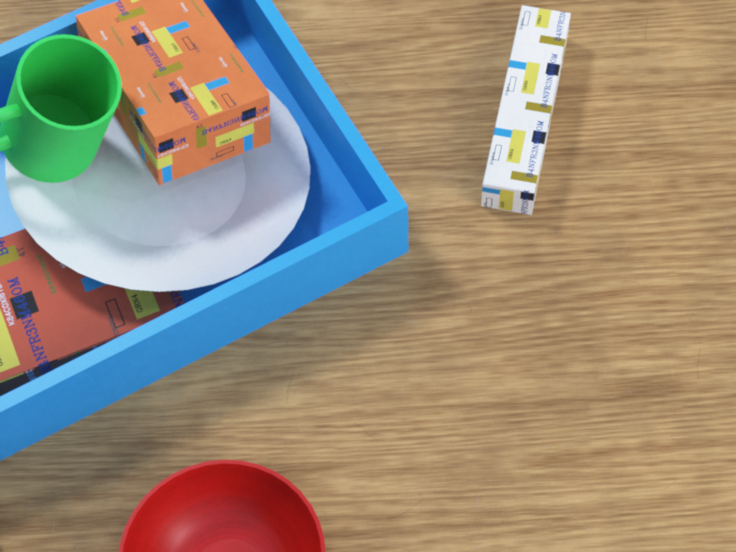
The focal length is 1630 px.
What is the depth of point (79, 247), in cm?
127.1
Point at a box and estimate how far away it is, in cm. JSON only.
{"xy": [525, 110], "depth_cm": 133.6}
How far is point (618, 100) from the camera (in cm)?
138.2
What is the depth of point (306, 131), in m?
1.373
